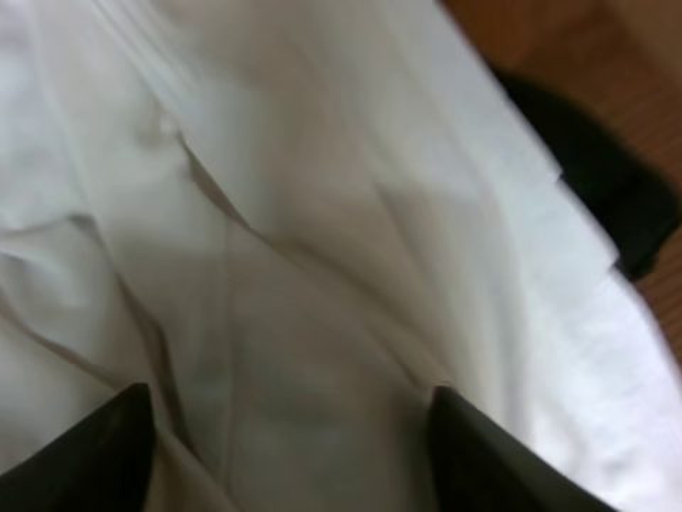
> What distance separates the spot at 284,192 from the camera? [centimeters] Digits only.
11.8
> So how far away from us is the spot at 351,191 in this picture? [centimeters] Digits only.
12.1
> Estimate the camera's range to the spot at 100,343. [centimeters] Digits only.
10.2
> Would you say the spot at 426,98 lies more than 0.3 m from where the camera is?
No.
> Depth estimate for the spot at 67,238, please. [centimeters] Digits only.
10.8
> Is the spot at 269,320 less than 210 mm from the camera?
Yes.
